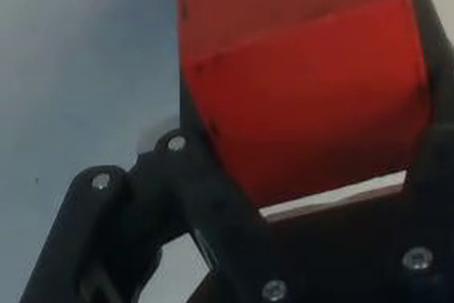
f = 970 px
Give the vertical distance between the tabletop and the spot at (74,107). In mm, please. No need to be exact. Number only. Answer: 0
